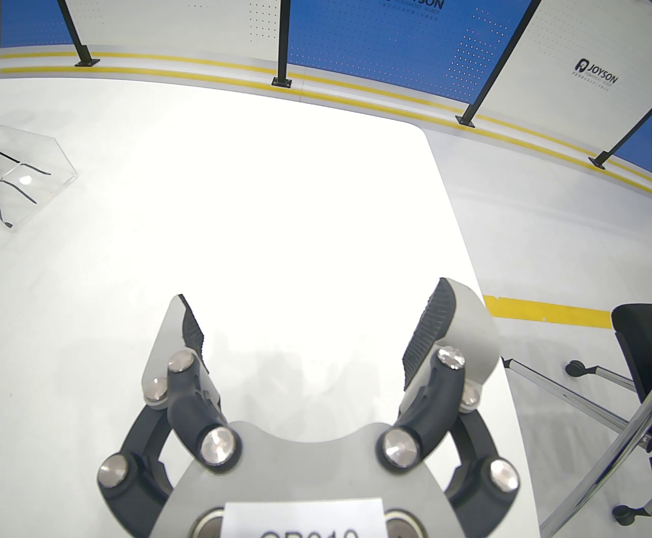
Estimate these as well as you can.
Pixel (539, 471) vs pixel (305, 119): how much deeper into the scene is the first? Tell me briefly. It's 32.1 centimeters farther away.
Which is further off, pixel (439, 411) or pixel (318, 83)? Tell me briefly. It would be pixel (318, 83).
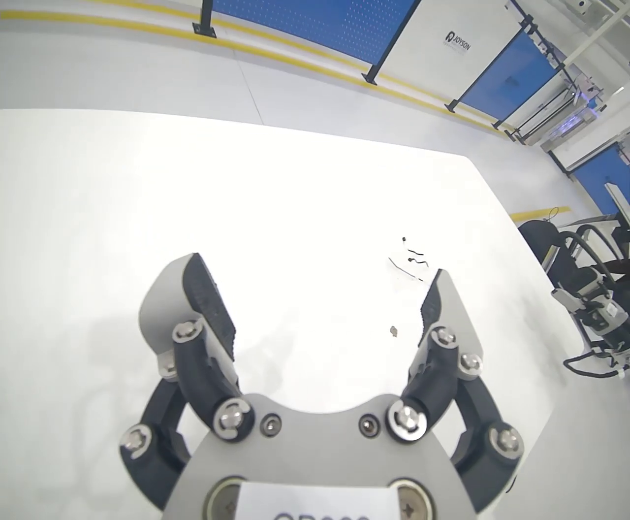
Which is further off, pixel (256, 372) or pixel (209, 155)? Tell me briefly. It would be pixel (209, 155).
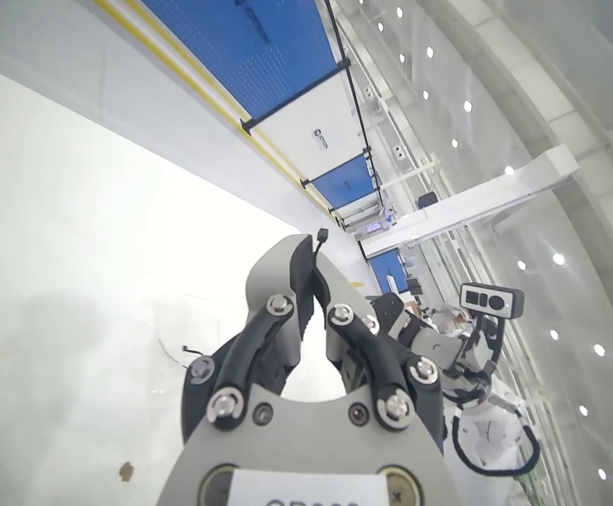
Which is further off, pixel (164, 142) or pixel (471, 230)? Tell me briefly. It would be pixel (471, 230).
